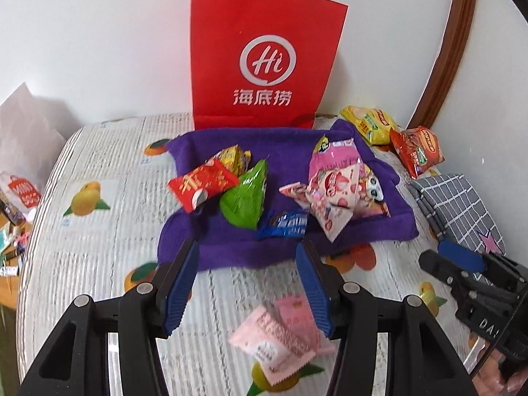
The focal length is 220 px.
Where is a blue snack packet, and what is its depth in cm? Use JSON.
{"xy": [284, 224], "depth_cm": 25.3}
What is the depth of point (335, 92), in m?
0.484
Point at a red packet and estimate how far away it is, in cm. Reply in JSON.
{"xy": [211, 178], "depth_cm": 26.4}
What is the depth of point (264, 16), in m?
0.234
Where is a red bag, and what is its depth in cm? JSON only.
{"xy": [264, 46], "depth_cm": 27.1}
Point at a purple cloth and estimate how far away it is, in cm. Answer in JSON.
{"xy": [225, 244], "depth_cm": 23.0}
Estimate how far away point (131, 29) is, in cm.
29.4
